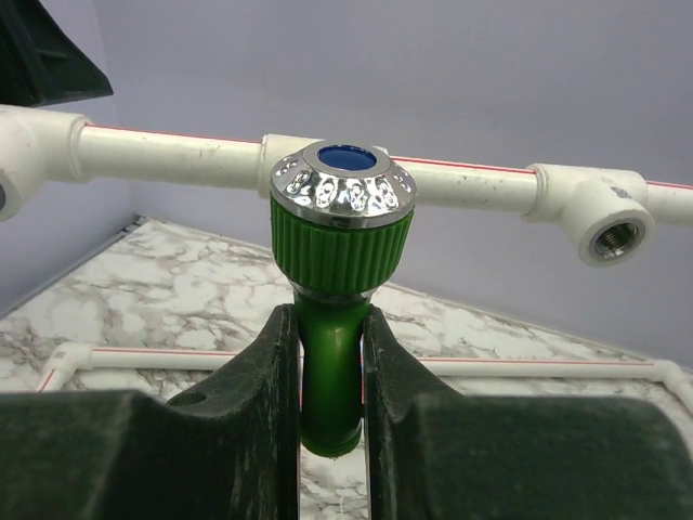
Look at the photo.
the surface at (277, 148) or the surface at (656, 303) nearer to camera surface at (277, 148)
